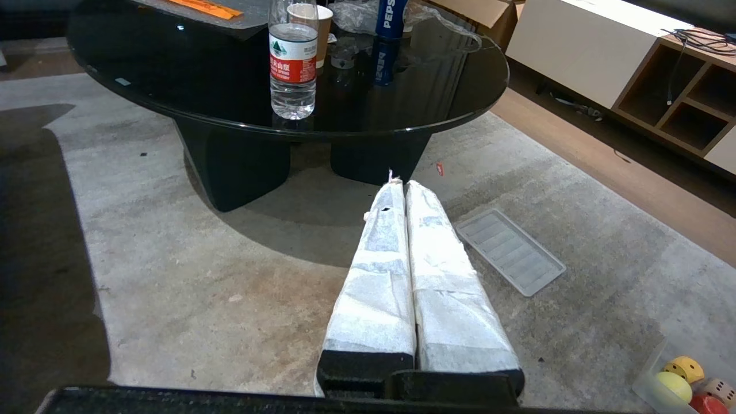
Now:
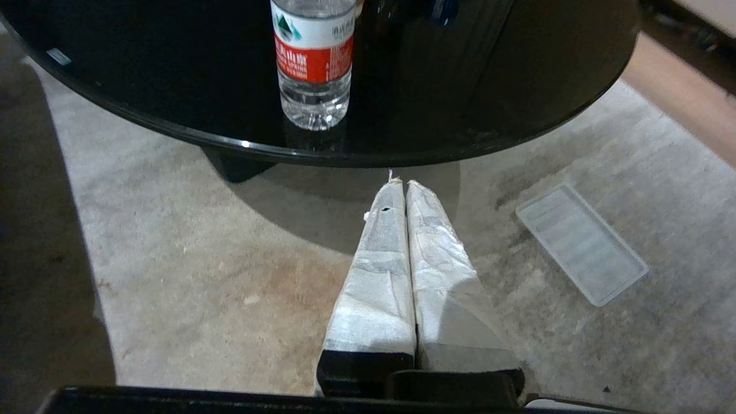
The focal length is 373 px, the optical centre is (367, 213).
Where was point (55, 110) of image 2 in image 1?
[69, 161]
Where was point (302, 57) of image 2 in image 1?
[287, 65]
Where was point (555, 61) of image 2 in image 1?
[451, 92]
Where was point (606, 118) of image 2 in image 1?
[524, 165]
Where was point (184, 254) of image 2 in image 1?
[177, 265]
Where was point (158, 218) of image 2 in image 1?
[155, 238]
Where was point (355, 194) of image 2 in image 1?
[324, 219]
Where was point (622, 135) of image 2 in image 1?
[538, 176]
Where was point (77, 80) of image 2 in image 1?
[135, 93]
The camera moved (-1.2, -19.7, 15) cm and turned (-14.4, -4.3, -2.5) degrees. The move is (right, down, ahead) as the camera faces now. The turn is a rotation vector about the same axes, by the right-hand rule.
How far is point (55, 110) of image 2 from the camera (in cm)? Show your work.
Match in image 1: (69, 161)
Lens distortion: small
Corrected for the turn = (69, 161) rotated by (14.4, 4.3, 2.5) degrees = (98, 53)
Shift in y = 53 − 110 = -57 px
Pixels from centre = 53 − 213 = -160 px
Depth = (focal length × move down − pixels from centre × move ahead) ÷ shift = (373 × (-19.7) − (-160) × 15) ÷ (-57) = (-7348.1 − (-2400)) ÷ (-57) = -4948.1 ÷ (-57) = 86.8 cm
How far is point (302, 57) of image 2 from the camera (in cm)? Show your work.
Match in image 1: (287, 65)
Lens distortion: small
Corrected for the turn = (287, 65) rotated by (14.4, 4.3, 2.5) degrees = (316, -59)
Shift in y = -59 − 57 = -116 px
Pixels from centre = -59 − 213 = -272 px
Depth = (focal length × move down − pixels from centre × move ahead) ÷ shift = (373 × (-19.7) − (-272) × 15) ÷ (-116) = (-7348.1 − (-4080)) ÷ (-116) = -3268.1 ÷ (-116) = 28.2 cm
